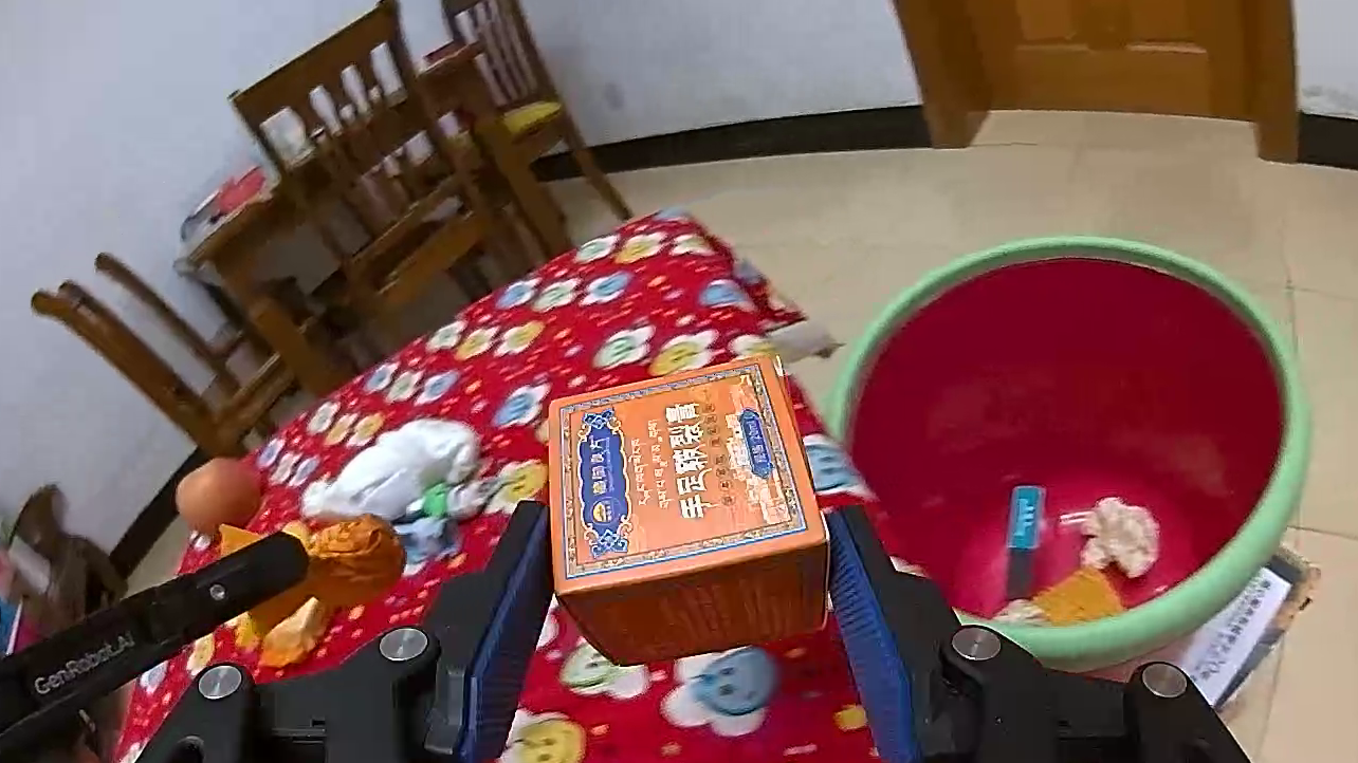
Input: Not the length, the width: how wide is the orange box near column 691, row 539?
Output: Roughly 4.5 centimetres
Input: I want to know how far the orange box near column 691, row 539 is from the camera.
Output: Roughly 10.4 centimetres
